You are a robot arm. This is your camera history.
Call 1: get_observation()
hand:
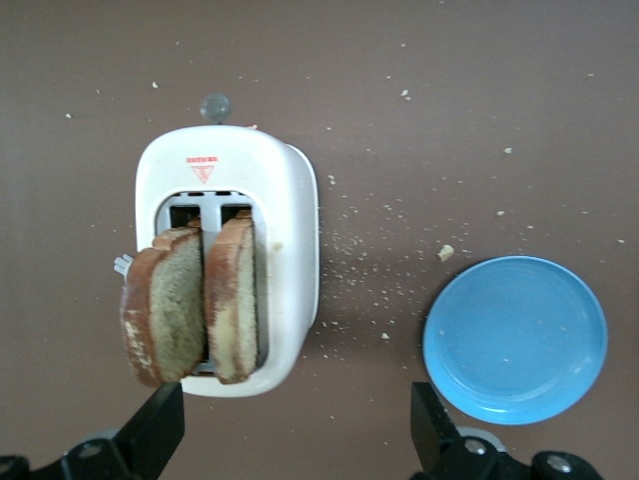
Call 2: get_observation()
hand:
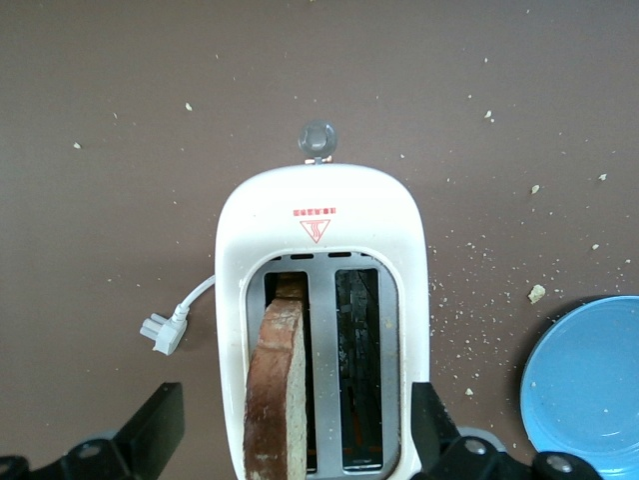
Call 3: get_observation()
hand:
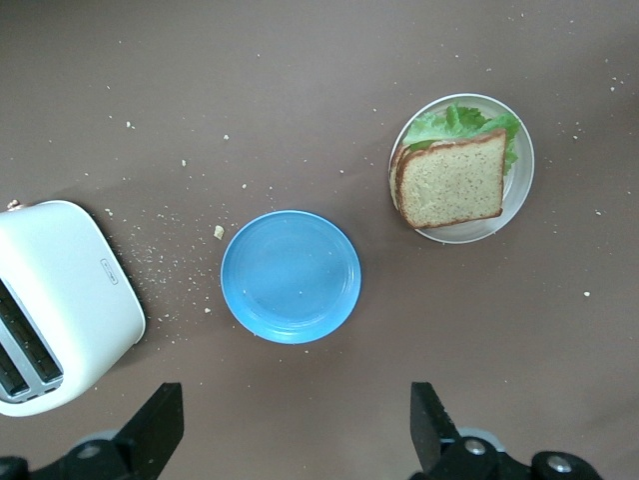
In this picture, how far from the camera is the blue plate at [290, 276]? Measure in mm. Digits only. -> 565
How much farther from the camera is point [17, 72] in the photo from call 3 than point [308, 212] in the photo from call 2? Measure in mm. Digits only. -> 278
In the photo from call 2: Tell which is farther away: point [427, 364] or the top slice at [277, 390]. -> point [427, 364]
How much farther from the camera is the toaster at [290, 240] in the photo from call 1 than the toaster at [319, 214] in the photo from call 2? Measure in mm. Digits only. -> 83
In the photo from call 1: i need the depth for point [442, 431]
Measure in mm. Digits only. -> 114
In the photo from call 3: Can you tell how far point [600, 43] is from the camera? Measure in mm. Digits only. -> 502
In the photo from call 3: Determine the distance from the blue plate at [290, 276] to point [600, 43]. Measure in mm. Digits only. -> 518
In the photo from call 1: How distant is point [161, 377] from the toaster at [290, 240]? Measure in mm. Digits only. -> 131
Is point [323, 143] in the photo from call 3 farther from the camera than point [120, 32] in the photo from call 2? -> Yep.
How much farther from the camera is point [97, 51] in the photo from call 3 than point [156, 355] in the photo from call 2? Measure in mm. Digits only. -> 98
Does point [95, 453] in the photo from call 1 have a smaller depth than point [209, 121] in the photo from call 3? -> Yep.
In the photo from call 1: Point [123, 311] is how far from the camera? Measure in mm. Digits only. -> 237
